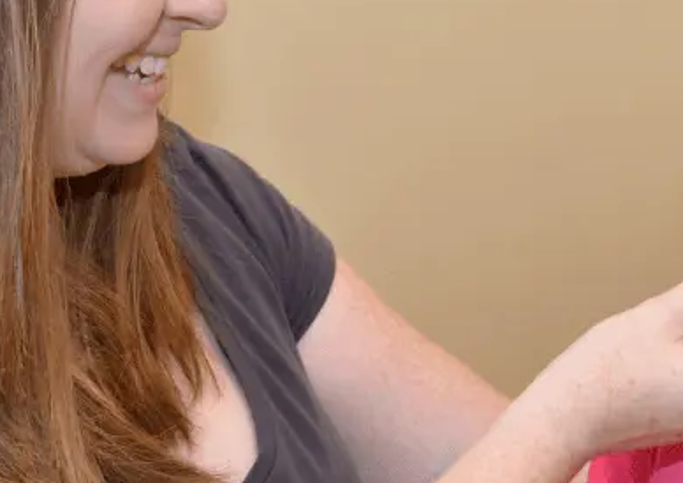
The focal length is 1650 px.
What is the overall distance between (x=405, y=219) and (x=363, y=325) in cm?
33

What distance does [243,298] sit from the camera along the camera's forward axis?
1441 mm

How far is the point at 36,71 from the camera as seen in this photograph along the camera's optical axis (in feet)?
3.60

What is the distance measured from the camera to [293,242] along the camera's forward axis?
4.99 ft

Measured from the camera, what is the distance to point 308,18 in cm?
174

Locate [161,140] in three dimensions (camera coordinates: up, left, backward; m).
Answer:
(0.09, 0.16, -1.45)

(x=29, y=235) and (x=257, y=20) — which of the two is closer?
(x=29, y=235)

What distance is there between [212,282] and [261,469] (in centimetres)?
19

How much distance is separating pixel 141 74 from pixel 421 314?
0.73 m

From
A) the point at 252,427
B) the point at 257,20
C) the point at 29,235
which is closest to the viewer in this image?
the point at 29,235

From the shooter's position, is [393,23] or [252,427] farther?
[393,23]

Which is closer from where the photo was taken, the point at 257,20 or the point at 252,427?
the point at 252,427

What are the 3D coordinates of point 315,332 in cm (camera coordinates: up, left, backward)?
(-8, 2, -152)

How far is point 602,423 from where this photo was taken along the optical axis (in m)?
1.15

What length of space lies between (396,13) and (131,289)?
23.0 inches

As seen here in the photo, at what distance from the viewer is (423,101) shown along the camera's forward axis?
1.82 meters

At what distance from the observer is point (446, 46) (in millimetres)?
1813

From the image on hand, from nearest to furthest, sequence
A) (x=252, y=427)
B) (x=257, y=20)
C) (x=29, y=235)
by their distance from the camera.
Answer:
(x=29, y=235)
(x=252, y=427)
(x=257, y=20)

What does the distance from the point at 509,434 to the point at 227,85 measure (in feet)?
2.32

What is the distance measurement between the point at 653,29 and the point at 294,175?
1.56ft

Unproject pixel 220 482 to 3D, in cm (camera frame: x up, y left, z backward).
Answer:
(-18, 9, -126)

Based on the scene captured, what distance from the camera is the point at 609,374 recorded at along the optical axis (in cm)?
115

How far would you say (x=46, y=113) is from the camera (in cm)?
111
